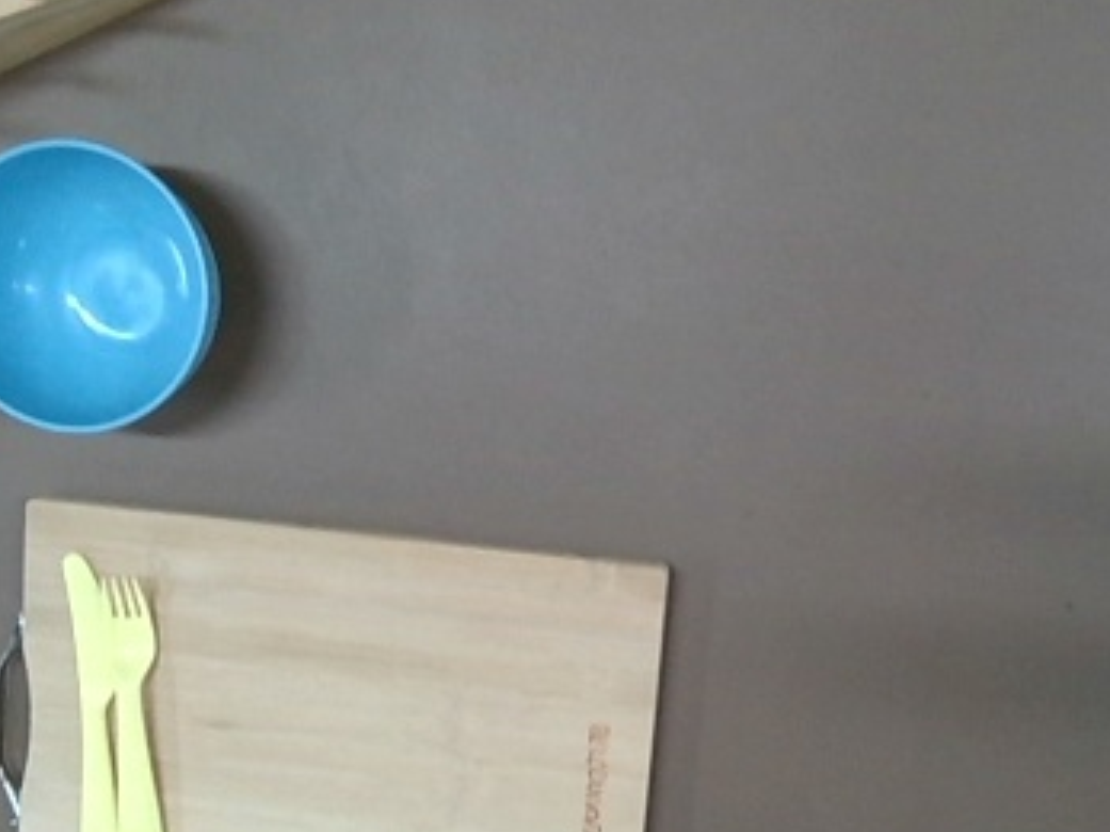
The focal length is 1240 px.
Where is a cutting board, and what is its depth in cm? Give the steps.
Position in the image: (401, 721)
Edge pixels: (29, 724), (646, 790)
Size in pixels = sqrt((646 - 29)**2 + (790 - 724)**2) = 621 px
True size ~ 32.5 cm
Distance = focal length * true size / size in pixels = 1240 * 32.5 / 621 = 64.9 cm
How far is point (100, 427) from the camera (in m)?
0.59
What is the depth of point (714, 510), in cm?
62.6
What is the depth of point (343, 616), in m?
0.63
